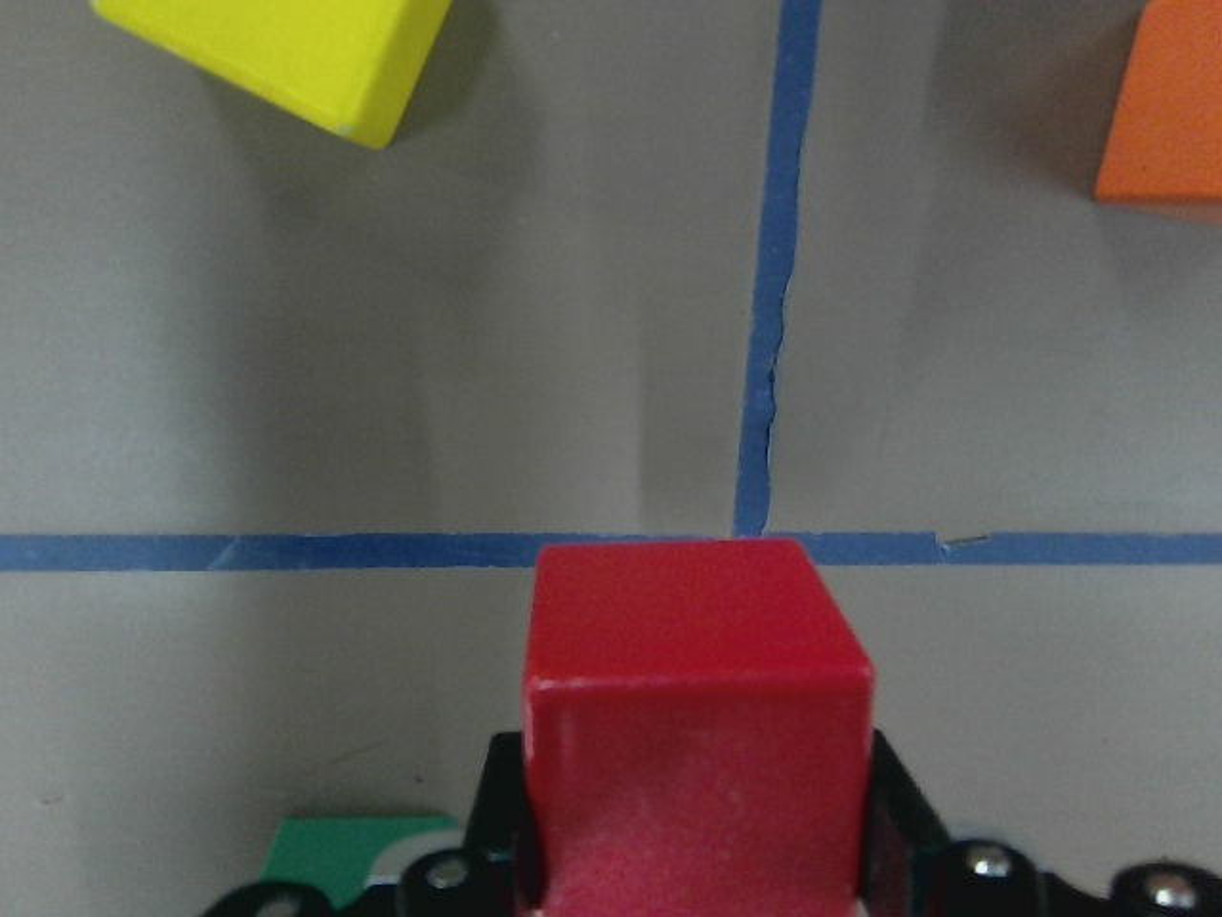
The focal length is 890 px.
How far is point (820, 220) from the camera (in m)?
0.23
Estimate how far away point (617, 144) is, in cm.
21.5
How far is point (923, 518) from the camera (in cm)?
25.0
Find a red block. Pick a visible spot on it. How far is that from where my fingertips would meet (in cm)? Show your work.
Where the fingertips would meet: at (684, 779), depth ≈ 16.0 cm
Red block: at (701, 677), depth ≈ 12.5 cm
Forward = object depth - fingertip depth = 12.5 - 16.0 = -3.5 cm
Right of the fingertips ≈ 0.0 cm
Down from the fingertips ≈ -2.7 cm
Distance = √(forward² + right² + down²) = √((-3.5)² + 0.0² + (-2.7)²) = 4.4 cm
